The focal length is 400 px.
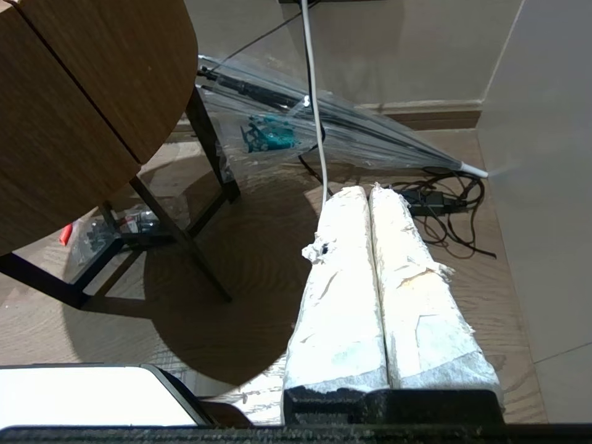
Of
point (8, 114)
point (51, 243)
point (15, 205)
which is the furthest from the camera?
point (51, 243)

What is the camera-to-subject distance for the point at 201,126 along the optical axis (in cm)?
67.1

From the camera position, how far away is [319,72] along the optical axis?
2.410 feet

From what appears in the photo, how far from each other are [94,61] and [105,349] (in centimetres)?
63.8

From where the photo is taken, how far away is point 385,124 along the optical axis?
0.748 meters

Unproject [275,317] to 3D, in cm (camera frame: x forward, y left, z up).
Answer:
(75.8, 3.9, -18.2)

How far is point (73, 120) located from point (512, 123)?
0.654m

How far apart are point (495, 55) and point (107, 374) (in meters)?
0.771

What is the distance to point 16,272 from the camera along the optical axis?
0.630 meters

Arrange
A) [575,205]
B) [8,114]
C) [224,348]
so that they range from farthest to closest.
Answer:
[224,348] > [575,205] > [8,114]

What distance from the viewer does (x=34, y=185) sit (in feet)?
0.998

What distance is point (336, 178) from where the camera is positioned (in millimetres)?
838

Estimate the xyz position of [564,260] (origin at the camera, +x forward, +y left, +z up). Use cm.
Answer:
(51.7, -37.6, -5.4)

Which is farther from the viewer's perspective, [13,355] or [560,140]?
[13,355]

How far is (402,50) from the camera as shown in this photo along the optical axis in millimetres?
681

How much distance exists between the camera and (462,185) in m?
0.786

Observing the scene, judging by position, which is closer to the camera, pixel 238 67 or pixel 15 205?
pixel 15 205

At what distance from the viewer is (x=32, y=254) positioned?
87.1cm

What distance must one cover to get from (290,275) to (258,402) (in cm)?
23.5

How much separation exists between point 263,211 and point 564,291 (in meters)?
0.563

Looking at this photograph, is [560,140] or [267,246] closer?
[560,140]

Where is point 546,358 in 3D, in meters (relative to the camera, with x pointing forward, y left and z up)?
(0.583, -0.394, -0.216)

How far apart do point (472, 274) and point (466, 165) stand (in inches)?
8.93
